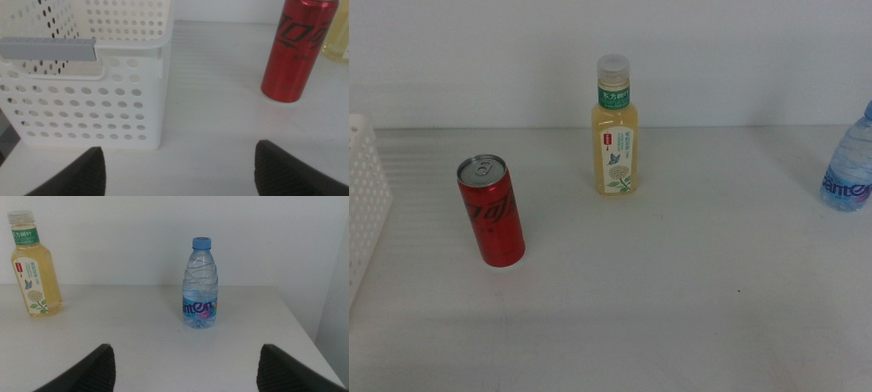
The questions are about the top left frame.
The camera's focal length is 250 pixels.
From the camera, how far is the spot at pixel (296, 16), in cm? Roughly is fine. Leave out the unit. 27
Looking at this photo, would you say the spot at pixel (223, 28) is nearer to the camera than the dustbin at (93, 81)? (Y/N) N
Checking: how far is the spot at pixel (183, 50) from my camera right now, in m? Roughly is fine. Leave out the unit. 0.49
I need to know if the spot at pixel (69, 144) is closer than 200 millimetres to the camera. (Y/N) N
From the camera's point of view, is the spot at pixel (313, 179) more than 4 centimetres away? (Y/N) Y
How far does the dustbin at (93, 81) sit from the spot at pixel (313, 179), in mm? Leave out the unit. 177
